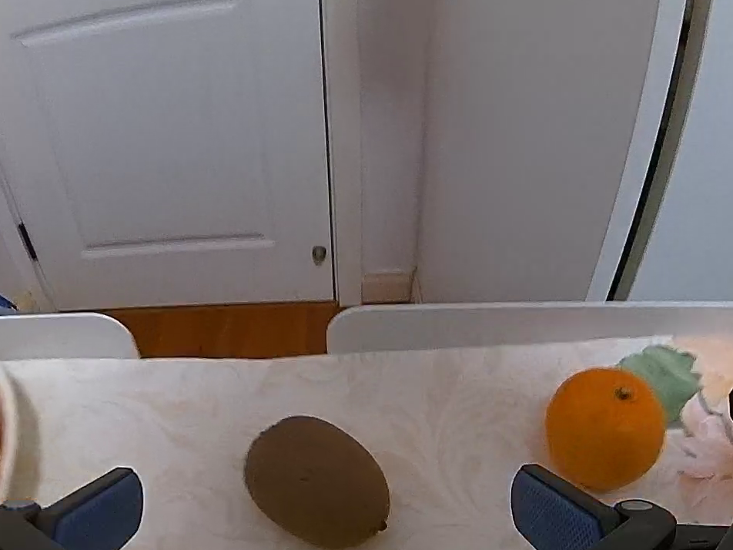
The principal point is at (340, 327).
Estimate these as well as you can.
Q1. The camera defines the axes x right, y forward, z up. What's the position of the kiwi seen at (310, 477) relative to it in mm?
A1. (-6, 222, -54)

